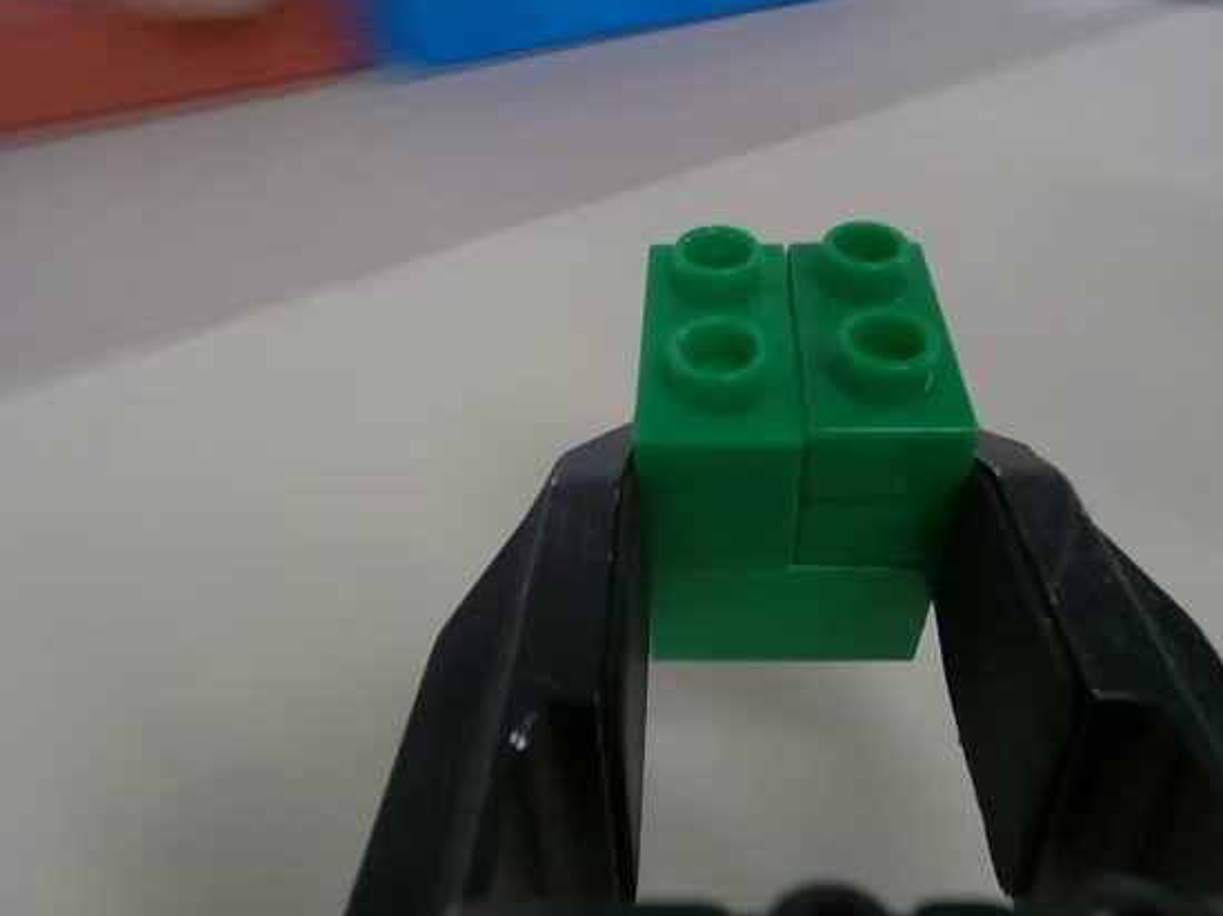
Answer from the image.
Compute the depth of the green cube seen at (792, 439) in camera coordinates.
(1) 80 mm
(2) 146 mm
(1)
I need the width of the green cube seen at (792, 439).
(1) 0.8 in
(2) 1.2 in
(2)
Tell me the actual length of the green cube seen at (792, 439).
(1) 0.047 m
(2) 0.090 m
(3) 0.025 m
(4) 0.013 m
(1)
